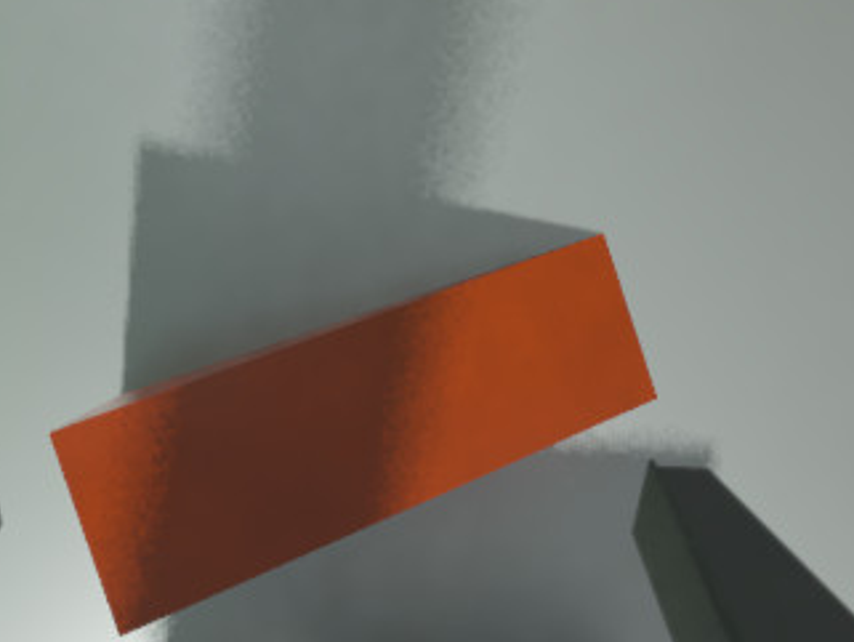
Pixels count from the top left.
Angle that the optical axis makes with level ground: 85°
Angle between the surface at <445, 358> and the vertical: 67°
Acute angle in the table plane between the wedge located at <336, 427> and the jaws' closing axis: 20°
